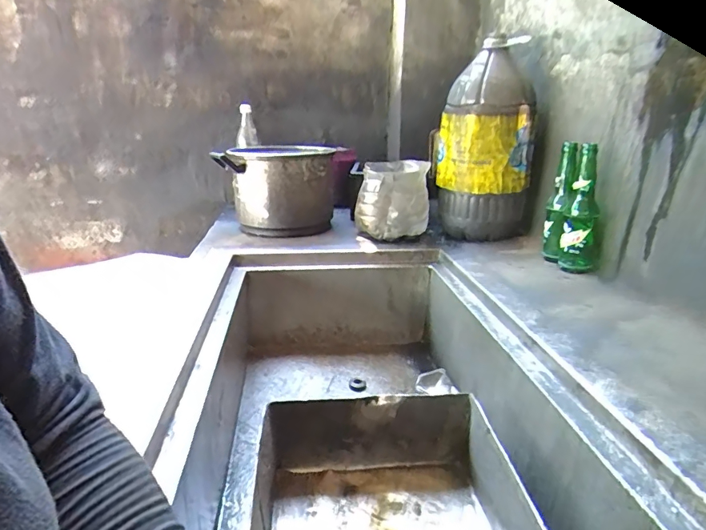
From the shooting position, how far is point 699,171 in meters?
0.586

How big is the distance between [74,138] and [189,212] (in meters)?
0.427

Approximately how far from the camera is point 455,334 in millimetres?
826

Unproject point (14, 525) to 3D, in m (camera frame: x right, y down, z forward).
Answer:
(-0.117, 0.090, 0.154)

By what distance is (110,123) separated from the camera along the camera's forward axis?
1.470 meters

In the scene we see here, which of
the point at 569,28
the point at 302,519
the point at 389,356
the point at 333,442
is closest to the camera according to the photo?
the point at 302,519

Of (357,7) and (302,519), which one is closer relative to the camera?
(302,519)

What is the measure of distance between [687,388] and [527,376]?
0.524ft

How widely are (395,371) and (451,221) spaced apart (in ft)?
1.190

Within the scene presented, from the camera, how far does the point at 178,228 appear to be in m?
1.563

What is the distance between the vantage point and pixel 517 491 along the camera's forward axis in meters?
0.453

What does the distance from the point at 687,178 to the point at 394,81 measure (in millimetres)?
1084

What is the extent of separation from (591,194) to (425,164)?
38.8 cm

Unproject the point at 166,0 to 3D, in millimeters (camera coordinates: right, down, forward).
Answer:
(-595, -842, 1421)

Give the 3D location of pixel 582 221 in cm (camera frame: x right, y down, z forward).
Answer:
(38.8, -7.4, 75.5)

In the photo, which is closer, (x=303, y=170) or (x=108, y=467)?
(x=108, y=467)

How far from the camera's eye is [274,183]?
995mm

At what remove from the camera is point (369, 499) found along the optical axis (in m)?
0.577

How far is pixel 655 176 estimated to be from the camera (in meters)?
0.661

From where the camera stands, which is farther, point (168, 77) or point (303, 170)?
point (168, 77)

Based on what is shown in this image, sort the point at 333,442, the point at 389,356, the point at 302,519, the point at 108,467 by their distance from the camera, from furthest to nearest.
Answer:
the point at 389,356 > the point at 333,442 > the point at 302,519 > the point at 108,467

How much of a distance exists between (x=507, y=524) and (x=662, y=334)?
1.006 feet

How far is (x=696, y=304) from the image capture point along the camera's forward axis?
58.9 cm
